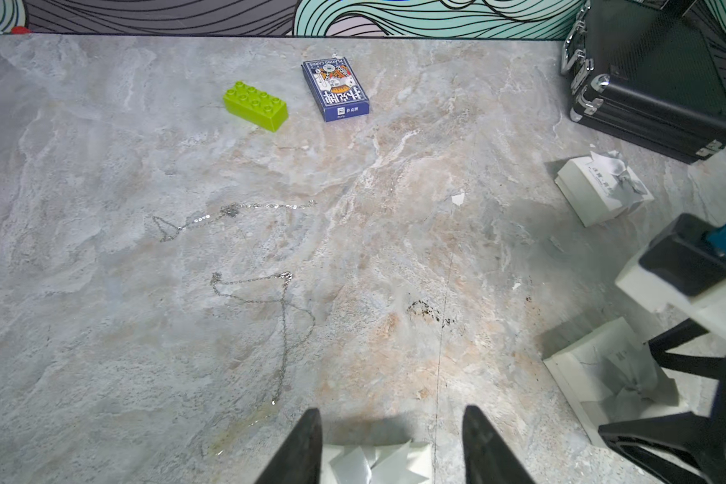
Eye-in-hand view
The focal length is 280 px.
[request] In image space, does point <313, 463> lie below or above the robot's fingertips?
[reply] Below
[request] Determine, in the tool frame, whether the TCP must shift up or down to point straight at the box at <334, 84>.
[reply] Up
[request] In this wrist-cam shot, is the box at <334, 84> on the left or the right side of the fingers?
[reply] Left
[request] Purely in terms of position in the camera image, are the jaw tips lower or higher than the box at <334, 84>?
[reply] Lower
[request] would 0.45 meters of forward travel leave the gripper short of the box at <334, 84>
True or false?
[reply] False
